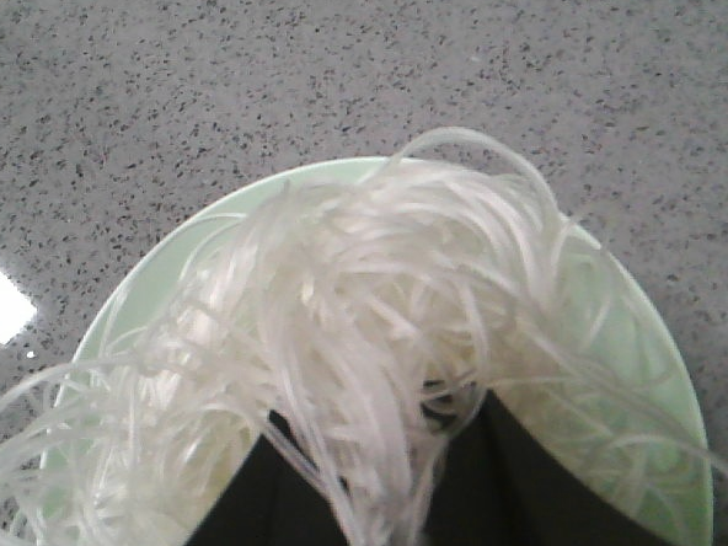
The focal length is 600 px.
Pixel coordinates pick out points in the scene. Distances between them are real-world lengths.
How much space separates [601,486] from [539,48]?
164 millimetres

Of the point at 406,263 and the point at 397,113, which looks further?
the point at 397,113

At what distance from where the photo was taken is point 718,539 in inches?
6.25

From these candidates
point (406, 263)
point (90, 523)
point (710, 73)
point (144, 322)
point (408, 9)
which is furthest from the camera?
point (408, 9)

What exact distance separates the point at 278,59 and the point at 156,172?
0.225 feet

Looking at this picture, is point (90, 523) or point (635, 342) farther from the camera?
point (635, 342)

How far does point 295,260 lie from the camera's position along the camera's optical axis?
12.1 centimetres

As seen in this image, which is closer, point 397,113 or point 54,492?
point 54,492

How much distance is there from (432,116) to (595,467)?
0.454ft

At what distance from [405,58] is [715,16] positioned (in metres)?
0.12

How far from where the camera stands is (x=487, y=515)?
0.08 metres

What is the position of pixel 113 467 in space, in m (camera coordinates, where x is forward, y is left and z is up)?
(0.140, 0.057, -0.044)

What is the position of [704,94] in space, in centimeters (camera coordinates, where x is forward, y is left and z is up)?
(21.6, -12.1, 6.4)

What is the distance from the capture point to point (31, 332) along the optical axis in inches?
8.58

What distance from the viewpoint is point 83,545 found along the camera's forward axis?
146 millimetres

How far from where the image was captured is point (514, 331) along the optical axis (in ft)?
0.41

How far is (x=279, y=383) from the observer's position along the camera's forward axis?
103mm

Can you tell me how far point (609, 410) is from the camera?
148mm

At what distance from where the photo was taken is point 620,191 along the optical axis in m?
0.20

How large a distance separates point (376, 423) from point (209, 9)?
23.4 cm

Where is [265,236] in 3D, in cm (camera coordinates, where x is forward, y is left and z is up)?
(13.0, 2.1, 0.8)

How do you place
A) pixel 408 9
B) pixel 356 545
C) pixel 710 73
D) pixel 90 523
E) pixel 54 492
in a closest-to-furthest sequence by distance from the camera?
pixel 356 545 → pixel 90 523 → pixel 54 492 → pixel 710 73 → pixel 408 9

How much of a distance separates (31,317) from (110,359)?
0.07m
